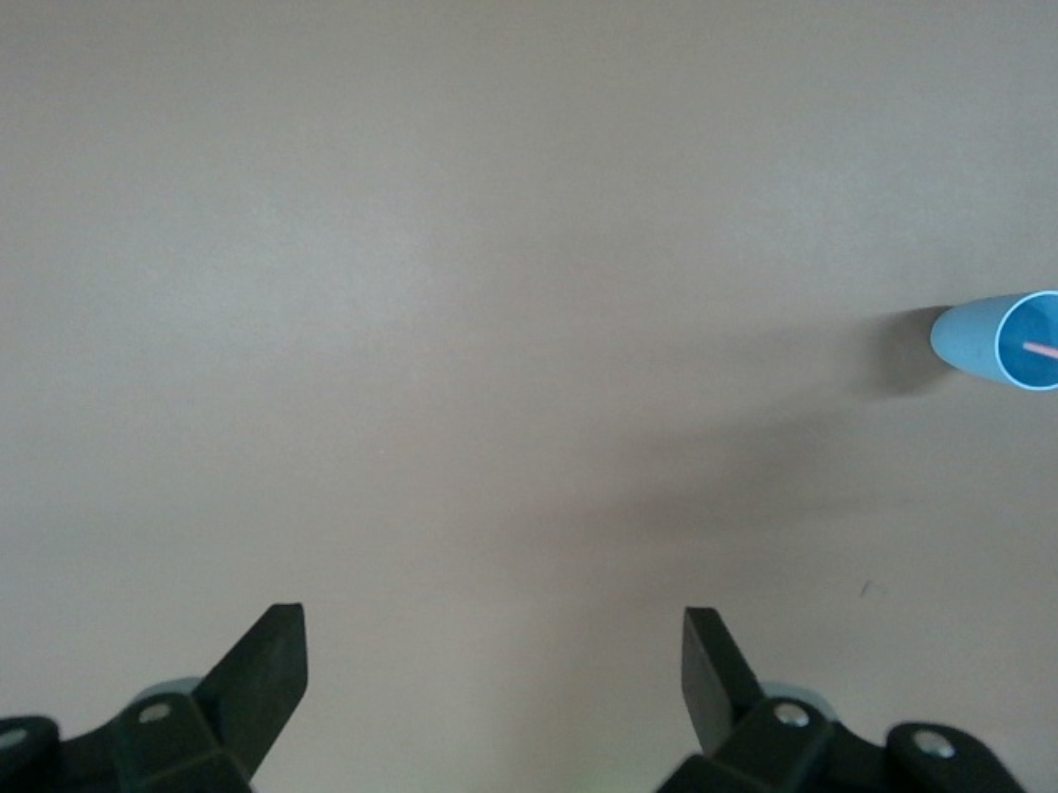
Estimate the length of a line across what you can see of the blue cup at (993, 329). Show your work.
True size ≈ 6.8 cm
Endpoints: (993, 298), (993, 379)
Size in the image = 379 - 298 = 81 px
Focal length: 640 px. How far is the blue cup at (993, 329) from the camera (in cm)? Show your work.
Distance from the camera = focal length * true size / size in the image = 640 * 6.8 / 81 = 53.7 cm
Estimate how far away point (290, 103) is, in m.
0.562
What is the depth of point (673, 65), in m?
0.557
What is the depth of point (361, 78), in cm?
55.9
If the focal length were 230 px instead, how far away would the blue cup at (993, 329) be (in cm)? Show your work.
Distance from the camera = focal length * true size / size in the image = 230 * 6.8 / 81 = 19.3 cm
